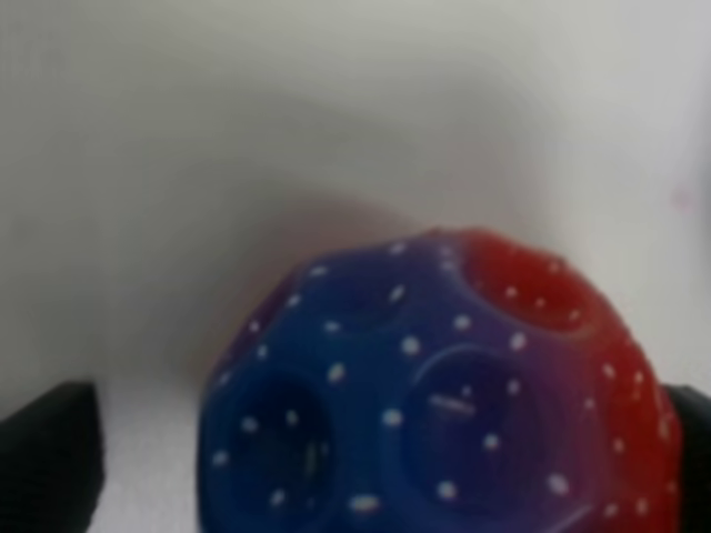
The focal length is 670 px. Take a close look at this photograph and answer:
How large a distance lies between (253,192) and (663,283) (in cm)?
8.3

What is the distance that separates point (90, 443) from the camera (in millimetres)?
114

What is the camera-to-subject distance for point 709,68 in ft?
0.408

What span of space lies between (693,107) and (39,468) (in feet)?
0.418

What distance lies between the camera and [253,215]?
4.56 inches

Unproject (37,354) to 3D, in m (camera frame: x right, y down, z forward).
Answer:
(-0.053, 0.014, 0.113)

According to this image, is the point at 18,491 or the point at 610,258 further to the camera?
the point at 610,258

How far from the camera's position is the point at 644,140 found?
124 millimetres

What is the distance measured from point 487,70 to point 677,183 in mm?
44

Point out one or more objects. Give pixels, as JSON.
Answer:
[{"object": "rainbow ball", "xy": [444, 389]}]

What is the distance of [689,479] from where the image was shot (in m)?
0.106

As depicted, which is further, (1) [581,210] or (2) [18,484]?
(1) [581,210]

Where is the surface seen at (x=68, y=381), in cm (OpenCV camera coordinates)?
(-4.8, 1.9, 11.5)

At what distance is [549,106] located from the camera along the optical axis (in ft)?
0.397

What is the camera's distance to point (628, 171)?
124 millimetres

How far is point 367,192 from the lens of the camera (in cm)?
11.9
